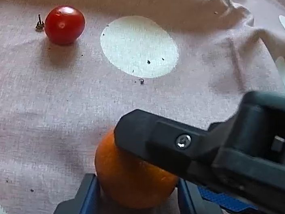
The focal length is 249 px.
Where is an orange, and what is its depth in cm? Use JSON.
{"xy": [130, 182], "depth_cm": 10.2}
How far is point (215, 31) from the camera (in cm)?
22.8
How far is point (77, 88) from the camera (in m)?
0.15
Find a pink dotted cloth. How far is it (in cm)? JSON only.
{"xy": [61, 138], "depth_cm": 13.4}
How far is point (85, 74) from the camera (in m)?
0.16
